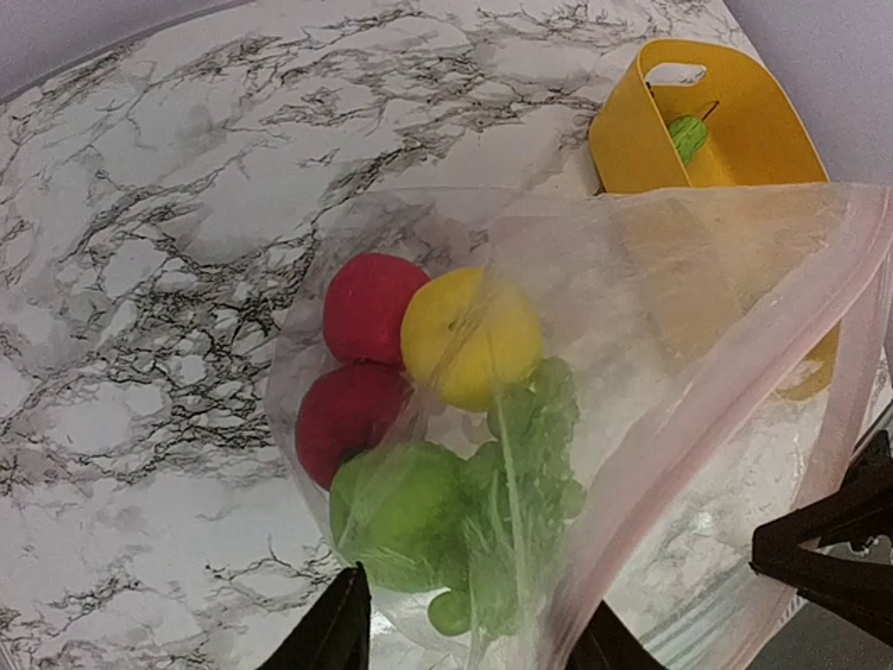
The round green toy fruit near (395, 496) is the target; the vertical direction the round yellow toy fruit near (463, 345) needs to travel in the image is down.
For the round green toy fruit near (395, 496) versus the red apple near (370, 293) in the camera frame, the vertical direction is down.
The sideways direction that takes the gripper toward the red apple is left.
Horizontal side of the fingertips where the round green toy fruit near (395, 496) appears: left
